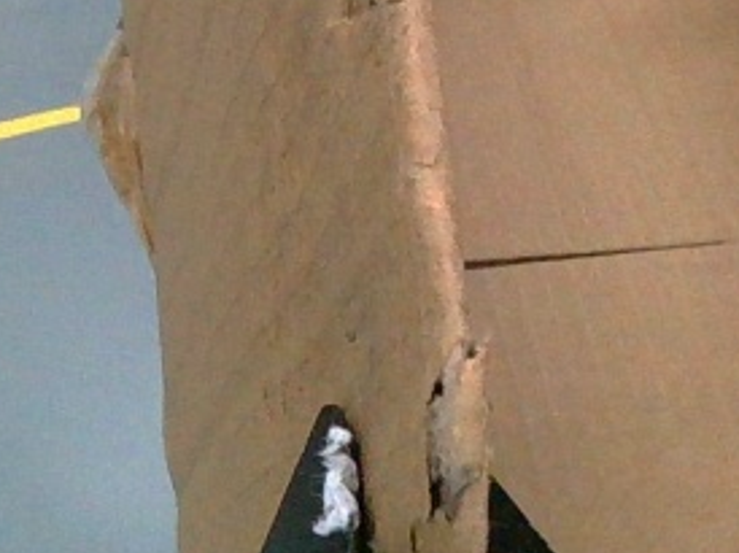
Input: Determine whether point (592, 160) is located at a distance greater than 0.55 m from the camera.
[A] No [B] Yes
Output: A
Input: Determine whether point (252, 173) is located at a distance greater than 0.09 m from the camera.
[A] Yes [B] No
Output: A
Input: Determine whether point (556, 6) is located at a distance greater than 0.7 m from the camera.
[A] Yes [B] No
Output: B
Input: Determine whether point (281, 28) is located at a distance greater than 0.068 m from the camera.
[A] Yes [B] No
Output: A
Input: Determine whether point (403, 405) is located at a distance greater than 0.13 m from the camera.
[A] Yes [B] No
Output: B
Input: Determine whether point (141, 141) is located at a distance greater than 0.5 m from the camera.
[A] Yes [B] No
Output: B
